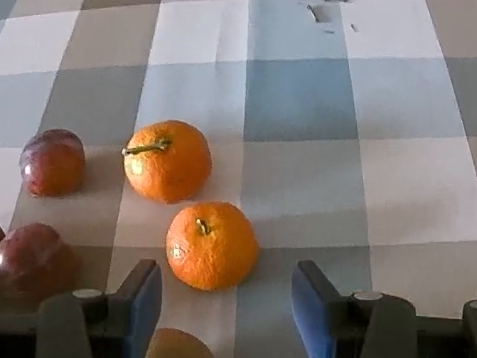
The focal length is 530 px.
<question>For someone behind the camera facing the same way, is the plum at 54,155 on their right-hand side?
A) no
B) yes</question>
<answer>A</answer>
<question>A vertical partition drawn in the image halfway between the plum and the orange at 212,245 splits the picture in two. Which part holds the orange at 212,245: left or right?
A) left
B) right</question>
<answer>B</answer>
